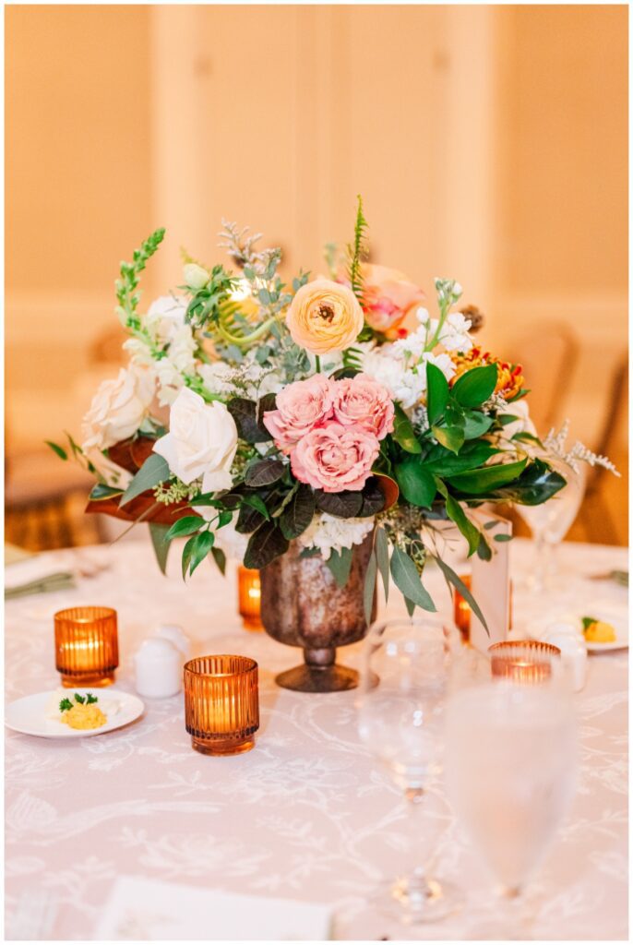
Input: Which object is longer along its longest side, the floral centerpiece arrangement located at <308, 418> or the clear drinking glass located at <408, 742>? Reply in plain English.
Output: Going with the floral centerpiece arrangement.
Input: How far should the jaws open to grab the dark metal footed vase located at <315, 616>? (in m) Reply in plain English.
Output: Something like 0.10 m.
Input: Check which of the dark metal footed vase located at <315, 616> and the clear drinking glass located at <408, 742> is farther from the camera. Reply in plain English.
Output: I think the dark metal footed vase.
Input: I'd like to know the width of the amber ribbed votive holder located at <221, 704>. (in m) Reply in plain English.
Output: Looks like 0.06 m.
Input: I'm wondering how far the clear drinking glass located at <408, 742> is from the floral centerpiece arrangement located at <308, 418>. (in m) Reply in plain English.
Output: Straight line: 0.30 m.
